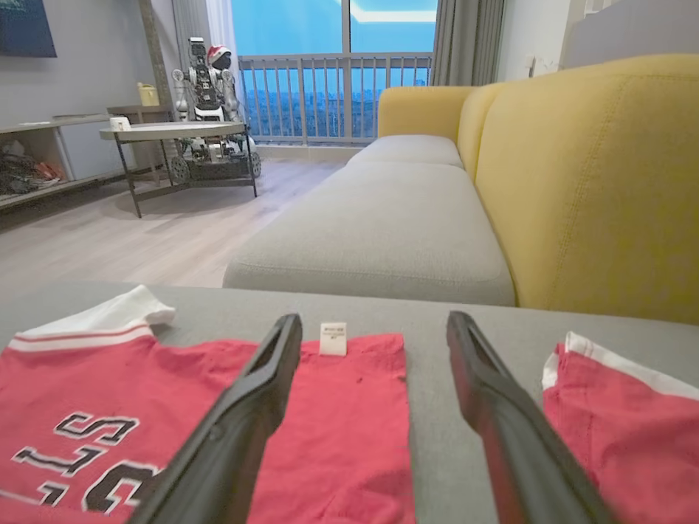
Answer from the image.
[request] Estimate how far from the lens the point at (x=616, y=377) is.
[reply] Relative to the camera, the point at (x=616, y=377) sits at a depth of 0.238m.
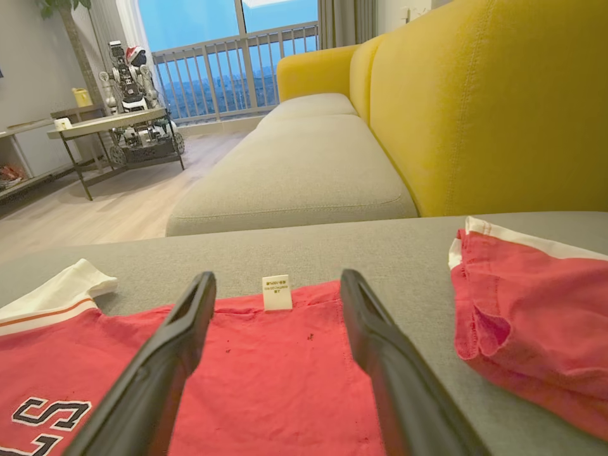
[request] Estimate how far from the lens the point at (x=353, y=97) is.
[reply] Relative to the camera, the point at (x=353, y=97) sits at a depth of 1.830m.
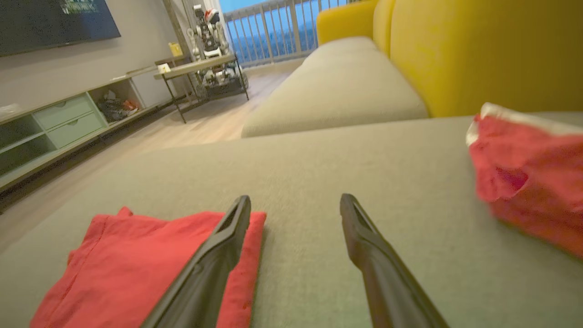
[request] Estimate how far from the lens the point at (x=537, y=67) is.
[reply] Relative to the camera, the point at (x=537, y=67) sits at a depth of 0.374m.
